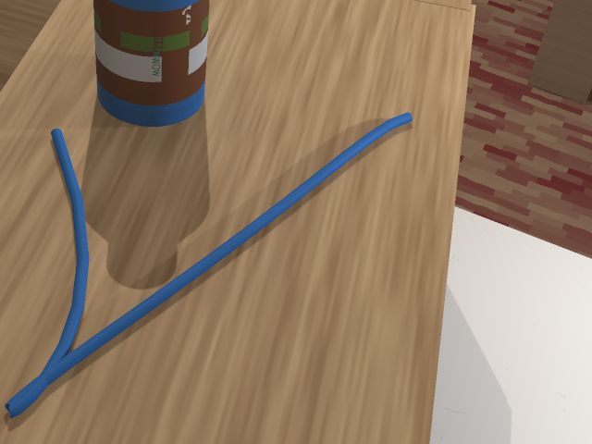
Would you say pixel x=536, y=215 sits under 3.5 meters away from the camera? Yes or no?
Yes
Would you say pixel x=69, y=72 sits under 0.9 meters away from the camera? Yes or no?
Yes
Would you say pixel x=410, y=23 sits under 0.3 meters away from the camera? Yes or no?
No
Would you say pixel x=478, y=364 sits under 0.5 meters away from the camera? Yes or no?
No
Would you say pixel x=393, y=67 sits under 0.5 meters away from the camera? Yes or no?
No
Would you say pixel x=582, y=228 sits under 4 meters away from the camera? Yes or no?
Yes
